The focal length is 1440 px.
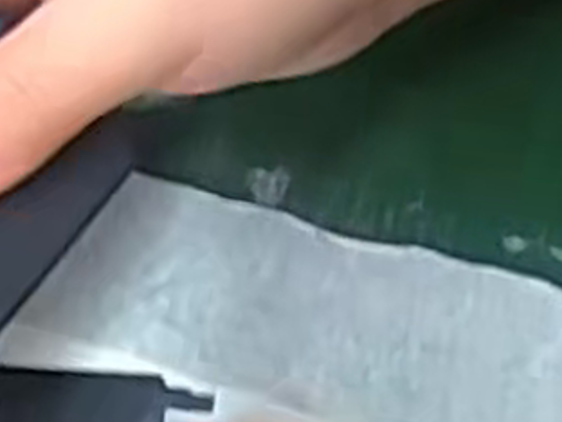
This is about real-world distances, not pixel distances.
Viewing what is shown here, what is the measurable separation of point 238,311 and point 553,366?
0.067 m

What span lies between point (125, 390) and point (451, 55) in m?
0.108

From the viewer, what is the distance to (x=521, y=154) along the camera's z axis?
12.79 inches

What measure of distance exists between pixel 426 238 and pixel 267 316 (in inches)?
1.53

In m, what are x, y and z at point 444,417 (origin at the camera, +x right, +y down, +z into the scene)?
(0.033, 0.042, 0.298)

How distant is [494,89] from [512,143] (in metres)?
0.014

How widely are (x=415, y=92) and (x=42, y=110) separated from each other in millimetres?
123

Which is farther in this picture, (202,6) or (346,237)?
(346,237)

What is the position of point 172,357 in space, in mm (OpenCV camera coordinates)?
(-23, 31, 304)

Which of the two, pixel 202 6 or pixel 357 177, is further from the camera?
pixel 357 177

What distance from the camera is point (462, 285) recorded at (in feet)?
1.021

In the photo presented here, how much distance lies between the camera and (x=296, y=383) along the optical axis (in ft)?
0.993

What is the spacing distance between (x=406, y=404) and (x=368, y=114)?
0.223ft

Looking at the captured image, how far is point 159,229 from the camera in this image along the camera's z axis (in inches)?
12.45

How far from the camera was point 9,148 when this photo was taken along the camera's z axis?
0.230m

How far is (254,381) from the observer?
0.993ft

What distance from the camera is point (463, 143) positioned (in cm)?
32.6

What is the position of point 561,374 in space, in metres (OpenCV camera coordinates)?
(0.058, 0.034, 0.303)

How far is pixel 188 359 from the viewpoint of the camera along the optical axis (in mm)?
304

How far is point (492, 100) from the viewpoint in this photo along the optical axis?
33.0cm

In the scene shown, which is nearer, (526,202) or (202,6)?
(202,6)
